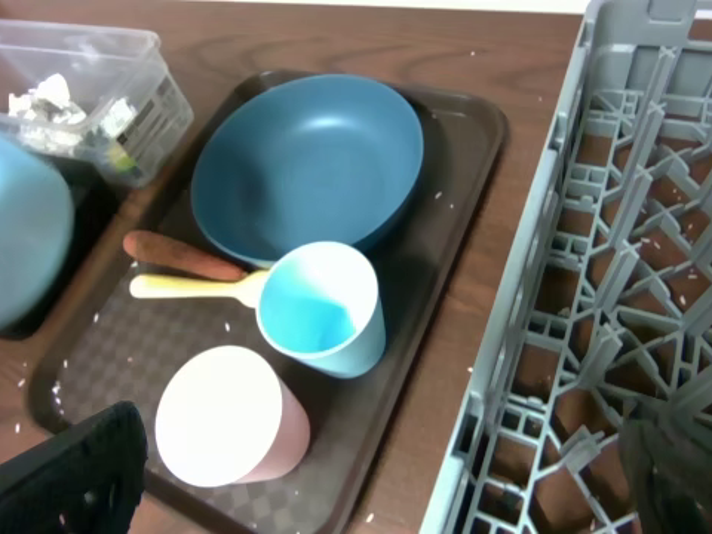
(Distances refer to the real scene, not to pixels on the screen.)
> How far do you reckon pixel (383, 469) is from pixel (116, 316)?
~27.3 cm
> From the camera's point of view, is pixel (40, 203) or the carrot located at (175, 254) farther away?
The carrot located at (175, 254)
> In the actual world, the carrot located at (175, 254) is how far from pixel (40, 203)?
~15.2 cm
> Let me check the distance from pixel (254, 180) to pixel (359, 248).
~15.0 cm
